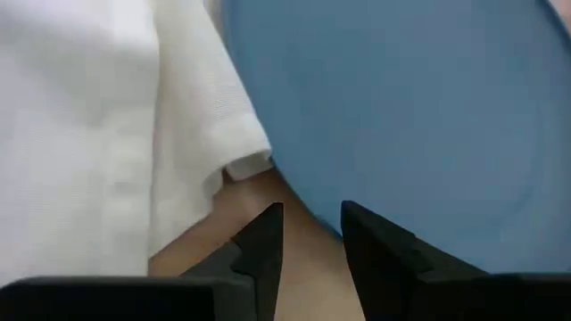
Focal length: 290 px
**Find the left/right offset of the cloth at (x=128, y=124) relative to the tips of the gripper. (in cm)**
I'd say 7.0 cm left.

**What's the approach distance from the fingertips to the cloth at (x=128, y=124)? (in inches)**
0.4 in or so.

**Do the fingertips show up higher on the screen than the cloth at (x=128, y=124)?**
No.

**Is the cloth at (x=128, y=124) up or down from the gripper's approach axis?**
It's up in the gripper's frame.

